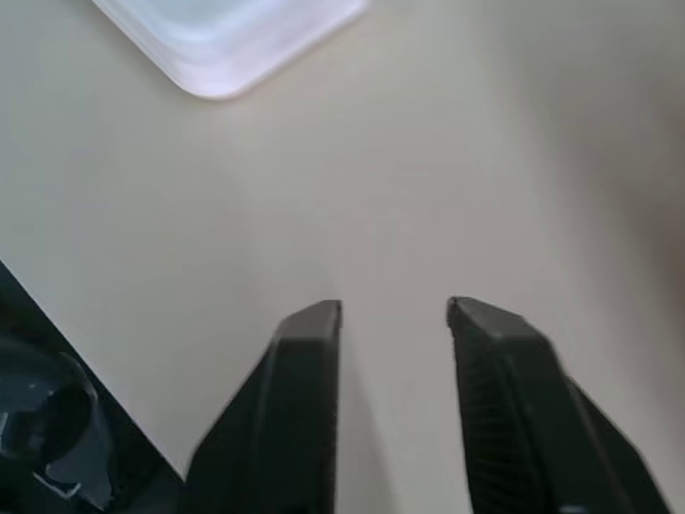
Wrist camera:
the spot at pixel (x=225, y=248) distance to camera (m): 0.162
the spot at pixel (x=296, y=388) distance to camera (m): 0.066
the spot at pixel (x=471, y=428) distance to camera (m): 0.081
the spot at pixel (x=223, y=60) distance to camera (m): 0.171
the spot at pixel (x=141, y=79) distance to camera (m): 0.191
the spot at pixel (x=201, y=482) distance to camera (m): 0.062
